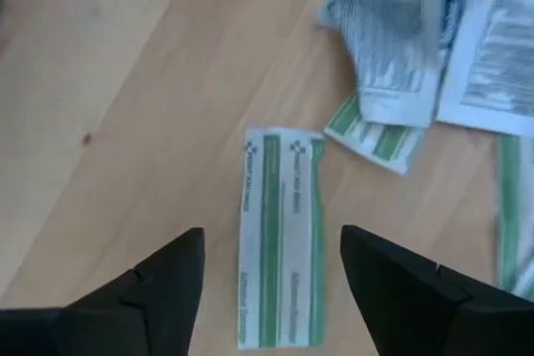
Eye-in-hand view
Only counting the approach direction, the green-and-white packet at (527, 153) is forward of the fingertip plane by 2.7 cm.
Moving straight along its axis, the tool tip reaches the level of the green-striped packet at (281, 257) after 1.2 cm.
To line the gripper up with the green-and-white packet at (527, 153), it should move 10.5 cm right and 2.2 cm up.
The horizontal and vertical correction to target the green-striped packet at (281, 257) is 0.6 cm right and 1.6 cm down.
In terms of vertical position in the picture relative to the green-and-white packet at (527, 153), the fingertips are further down.
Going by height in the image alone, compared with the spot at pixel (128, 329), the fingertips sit higher.
